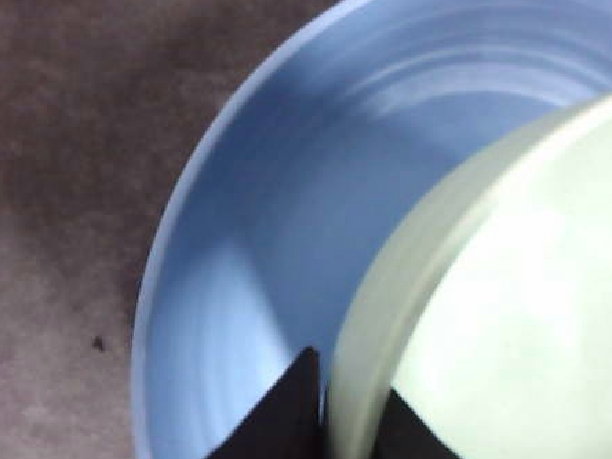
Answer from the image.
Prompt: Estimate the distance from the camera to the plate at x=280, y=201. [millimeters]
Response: 159 mm

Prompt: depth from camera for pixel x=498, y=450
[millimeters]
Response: 146 mm

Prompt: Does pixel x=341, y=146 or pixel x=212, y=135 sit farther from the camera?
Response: pixel x=341, y=146

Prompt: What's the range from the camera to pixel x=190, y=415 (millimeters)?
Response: 151 mm

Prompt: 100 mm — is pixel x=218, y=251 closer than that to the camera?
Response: no

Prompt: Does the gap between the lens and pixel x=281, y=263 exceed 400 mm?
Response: no

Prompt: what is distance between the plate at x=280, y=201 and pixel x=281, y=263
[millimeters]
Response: 16 mm

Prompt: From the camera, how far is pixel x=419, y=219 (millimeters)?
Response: 100 mm

